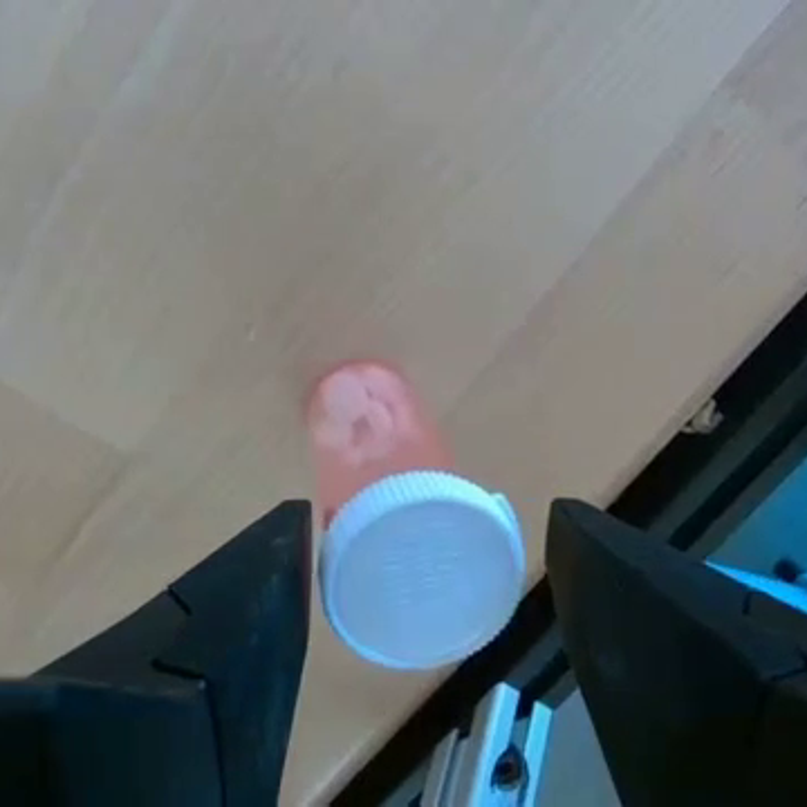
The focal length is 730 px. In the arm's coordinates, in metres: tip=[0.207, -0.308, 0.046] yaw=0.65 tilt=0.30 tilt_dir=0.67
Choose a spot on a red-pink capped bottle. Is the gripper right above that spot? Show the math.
Red-pink capped bottle: at (402, 559)
Spot straight below the gripper: (420, 537)
Offset right in the picture ~ -0.010 m
Offset up in the picture ~ 0.007 m (measured parallel to the ground, though from here the point appears below the landing spot)
Picture right, in the arm's axes = (cos(yaw), sin(yaw)) = (cos(0.65), sin(0.65)) = (0.796, 0.605)
Picture up, in the arm's axes = (-sin(yaw), cos(yaw)) = (-0.605, 0.796)
Move = offset right * picture right + offset up * picture up = -0.010 * (0.796, 0.605) + 0.007 * (-0.605, 0.796) = (-0.012, 0.000) m
Goal = tip + move = (0.207, -0.308) + (-0.012, 0.000) = (0.195, -0.308) m
Length of the move = sqrt((-0.012)**2 + 0.000**2) = 0.012 m
Lined up (within 0.02 m)? 0.012 < 0.02, so yes
